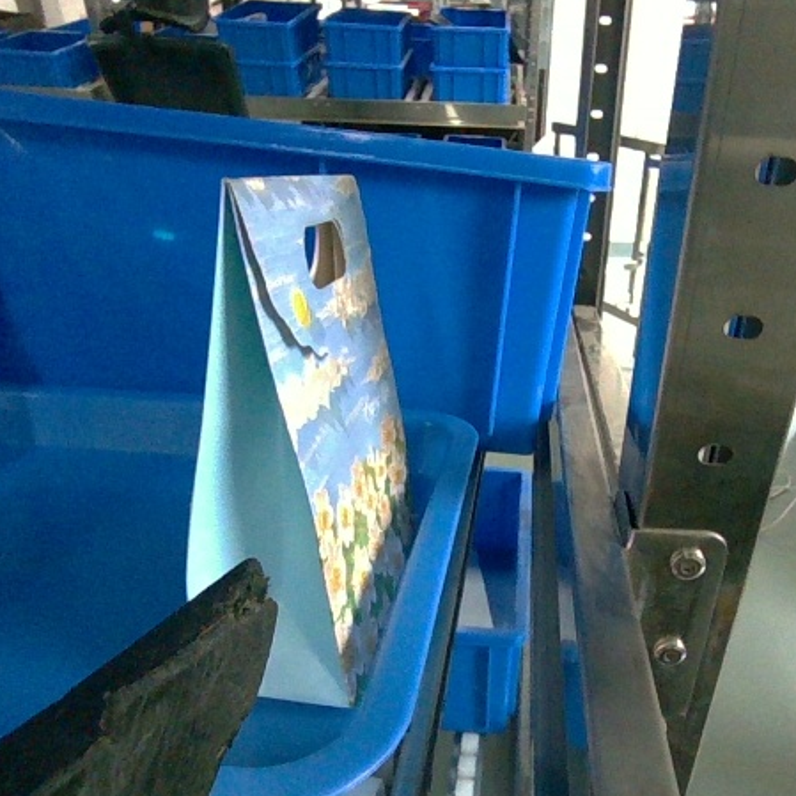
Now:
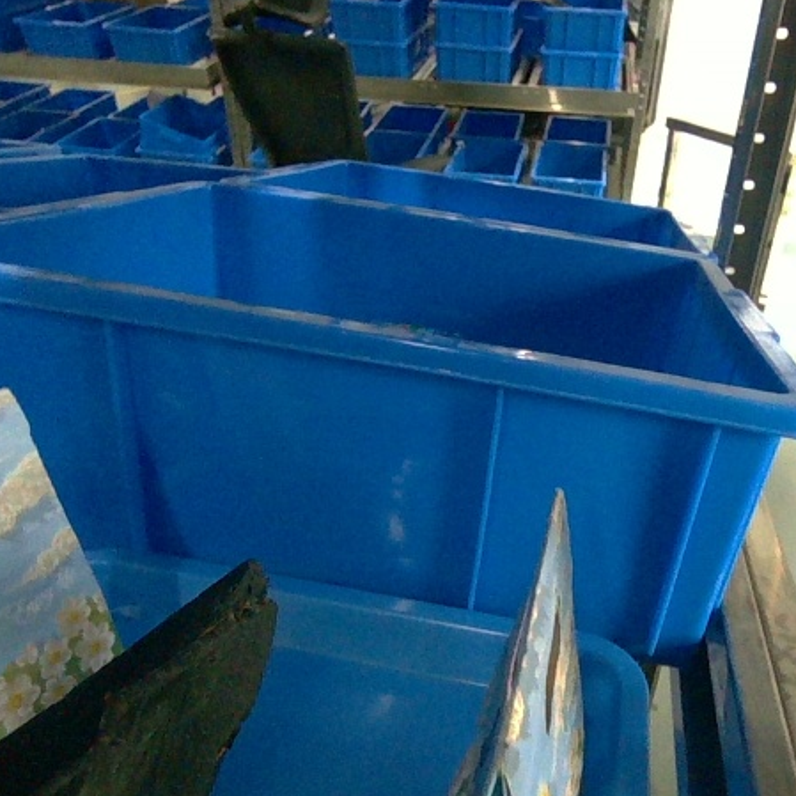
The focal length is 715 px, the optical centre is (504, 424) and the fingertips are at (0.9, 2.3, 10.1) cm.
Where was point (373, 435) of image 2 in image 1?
[207, 222]
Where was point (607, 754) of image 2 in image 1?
[435, 477]
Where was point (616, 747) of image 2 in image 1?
[443, 468]
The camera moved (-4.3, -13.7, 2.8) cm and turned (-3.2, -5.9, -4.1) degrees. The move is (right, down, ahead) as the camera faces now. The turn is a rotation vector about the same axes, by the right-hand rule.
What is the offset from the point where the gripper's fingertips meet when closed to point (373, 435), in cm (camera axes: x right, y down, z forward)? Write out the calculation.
Match in image 1: (207, 222)
Lens distortion: small
Without the rotation = (207, 222) rotated by (3.2, 5.9, 4.1) degrees = (302, 168)
Shift in y = 168 - 435 = -267 px
Pixels from centre = 168 - 424 = -256 px
Depth = (focal length × move down - pixels from centre × move ahead) / shift = (715 × (-13.7) - (-256) × 2.8) / (-267) = (-9795.5 - (-716.8)) / (-267) = -9078.7 / (-267) = 34.0 cm
Right of the camera = (x - centre x) × depth / focal length = (373 - 504) × 34.0 / 715 = -6.2 cm
Down from the camera = (y - centre y) × depth / focal length = (435 - 424) × 34.0 / 715 = 0.5 cm
From the fingertips = (right, down, depth) - fingertips = (-6.2, 0.5, 34.0) - (0.9, 2.3, 10.1) = (-7.1, -1.8, 23.9) cm
Would the fingertips close on that exact spot? no
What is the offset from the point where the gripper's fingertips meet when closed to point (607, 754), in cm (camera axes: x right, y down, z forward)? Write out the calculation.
Match in image 1: (435, 477)
Lens distortion: small
Without the rotation = (435, 477) rotated by (3.2, 5.9, 4.1) degrees = (507, 434)
Shift in y = 434 - 754 = -320 px
Pixels from centre = 434 - 424 = 10 px
Depth = (focal length × move down - pixels from centre × move ahead) / shift = (715 × (-13.7) - 10 × 2.8) / (-320) = (-9795.5 - 28) / (-320) = -9823.5 / (-320) = 30.7 cm
Right of the camera = (x - centre x) × depth / focal length = (607 - 504) × 30.7 / 715 = 4.4 cm
Down from the camera = (y - centre y) × depth / focal length = (754 - 424) × 30.7 / 715 = 14.2 cm
From the fingertips = (right, down, depth) - fingertips = (4.4, 14.2, 30.7) - (0.9, 2.3, 10.1) = (3.5, 11.9, 20.6) cm
Would the fingertips close on that exact spot? no
